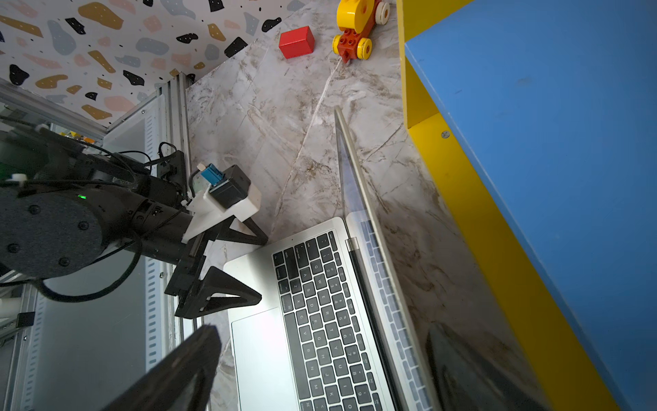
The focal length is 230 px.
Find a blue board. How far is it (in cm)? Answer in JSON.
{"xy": [537, 74], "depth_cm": 15.3}
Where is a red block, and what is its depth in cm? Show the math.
Location: (295, 45)
Endpoints: (279, 47), (314, 38)
Size in the image = √((314 - 279)² + (47 - 38)²) = 36 px
True size ≈ 6.5 cm
Depth = focal length · true size / size in the image = 230 · 6.5 / 36 = 41.5 cm
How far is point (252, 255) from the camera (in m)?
0.364
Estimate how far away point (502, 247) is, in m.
0.250
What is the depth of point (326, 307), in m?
0.303
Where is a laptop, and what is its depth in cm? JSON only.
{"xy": [327, 351], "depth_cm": 29.0}
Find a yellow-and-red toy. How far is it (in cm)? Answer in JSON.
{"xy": [354, 47], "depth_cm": 36.3}
